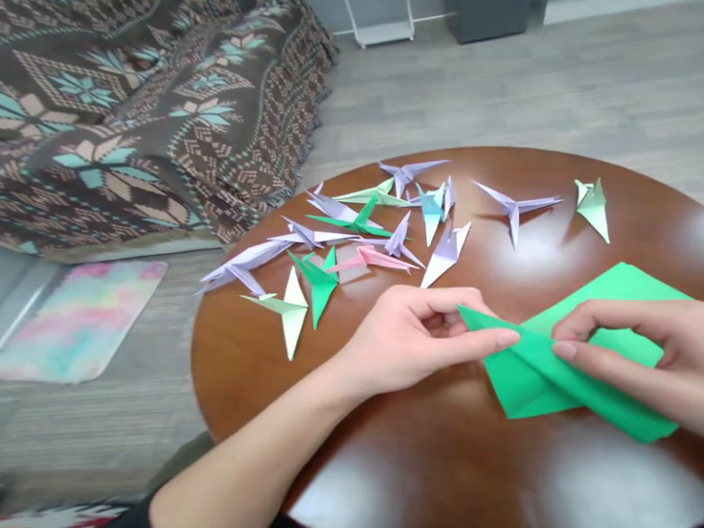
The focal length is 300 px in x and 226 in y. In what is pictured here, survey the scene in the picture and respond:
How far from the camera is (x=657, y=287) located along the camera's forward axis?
223 millimetres

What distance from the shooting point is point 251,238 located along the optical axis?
44.5 centimetres

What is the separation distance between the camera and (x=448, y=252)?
32.5 cm

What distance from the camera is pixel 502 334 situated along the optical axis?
150 mm

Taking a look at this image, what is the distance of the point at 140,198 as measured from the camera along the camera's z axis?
1.200m

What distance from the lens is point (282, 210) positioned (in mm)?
474

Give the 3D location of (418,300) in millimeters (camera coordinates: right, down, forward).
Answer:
(39, 29, 177)

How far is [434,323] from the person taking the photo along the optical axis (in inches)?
7.97

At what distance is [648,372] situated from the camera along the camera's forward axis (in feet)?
0.339

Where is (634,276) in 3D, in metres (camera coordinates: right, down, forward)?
(0.273, 0.012, 0.241)

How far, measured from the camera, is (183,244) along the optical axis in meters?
1.423
